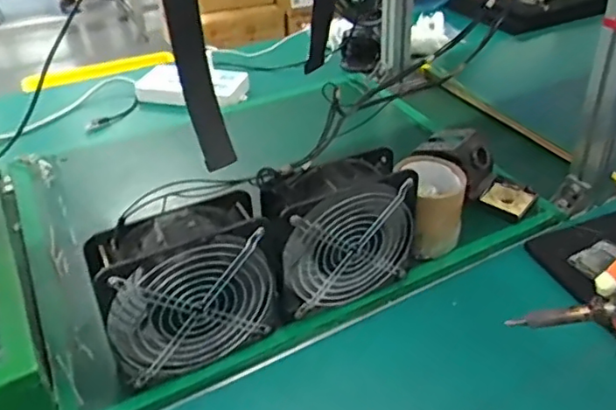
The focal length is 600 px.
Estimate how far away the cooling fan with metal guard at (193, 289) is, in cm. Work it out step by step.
Opposite edges: (100, 312), (275, 258)
Physical span ≈ 16.8 cm
Apparent span = √((275 − 100)² + (312 − 258)²) = 183 px
Depth = focal length × physical span ÷ apparent span = 600 × 16.8 ÷ 183 = 55.1 cm
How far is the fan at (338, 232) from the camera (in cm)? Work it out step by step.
Opposite edges: (264, 215), (415, 173)
Physical span ≈ 16.2 cm
Apparent span = √((415 − 264)² + (215 − 173)²) = 157 px
Depth = focal length × physical span ÷ apparent span = 600 × 16.2 ÷ 157 = 61.9 cm
